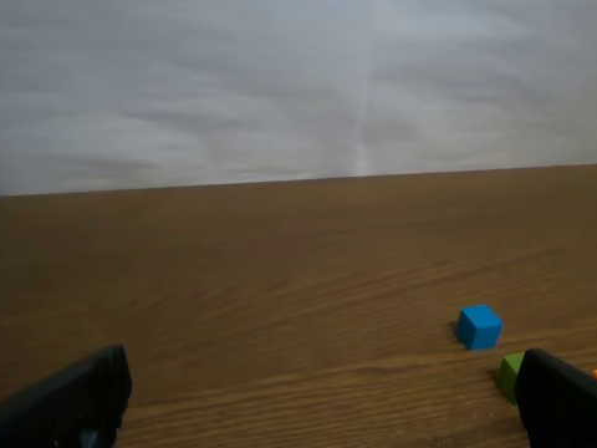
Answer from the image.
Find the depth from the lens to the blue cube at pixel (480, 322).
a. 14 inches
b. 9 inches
a

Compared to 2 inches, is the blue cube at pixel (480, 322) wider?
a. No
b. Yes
a

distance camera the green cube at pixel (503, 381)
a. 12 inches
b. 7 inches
a

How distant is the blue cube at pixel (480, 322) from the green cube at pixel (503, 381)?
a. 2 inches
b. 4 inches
a

